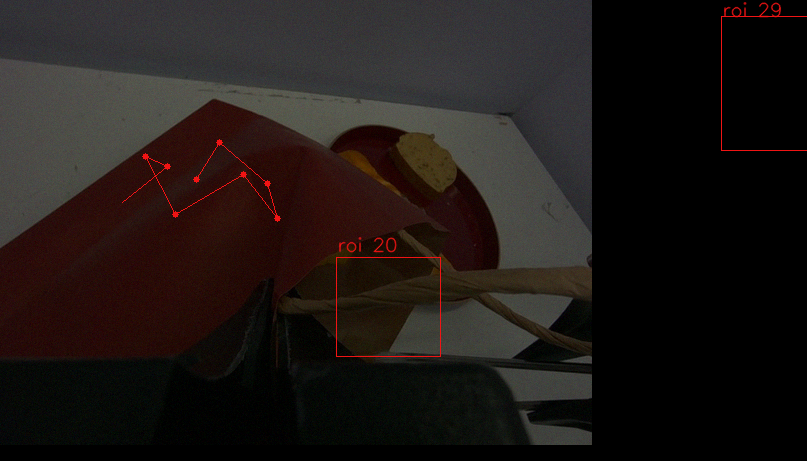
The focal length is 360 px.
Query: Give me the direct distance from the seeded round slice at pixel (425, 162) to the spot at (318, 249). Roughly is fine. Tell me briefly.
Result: Close to 482 millimetres.
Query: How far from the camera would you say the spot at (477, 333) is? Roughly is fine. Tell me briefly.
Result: 476 millimetres or so.
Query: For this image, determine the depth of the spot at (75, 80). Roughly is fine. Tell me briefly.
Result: That's 443 millimetres.
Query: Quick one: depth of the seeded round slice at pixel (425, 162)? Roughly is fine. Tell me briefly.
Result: Close to 570 millimetres.
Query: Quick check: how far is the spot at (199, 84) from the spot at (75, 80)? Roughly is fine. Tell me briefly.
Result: Straight line: 155 millimetres.
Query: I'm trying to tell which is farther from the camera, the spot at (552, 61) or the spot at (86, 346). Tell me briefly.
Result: The farther one is the spot at (552, 61).
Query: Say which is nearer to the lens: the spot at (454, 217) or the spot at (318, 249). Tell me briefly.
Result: The spot at (318, 249), I think.
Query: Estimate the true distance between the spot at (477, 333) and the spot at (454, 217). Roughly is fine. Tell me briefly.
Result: roughly 186 millimetres
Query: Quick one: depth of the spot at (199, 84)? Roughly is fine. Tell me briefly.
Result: 519 millimetres.
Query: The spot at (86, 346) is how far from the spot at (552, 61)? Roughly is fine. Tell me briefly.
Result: It's about 947 millimetres.
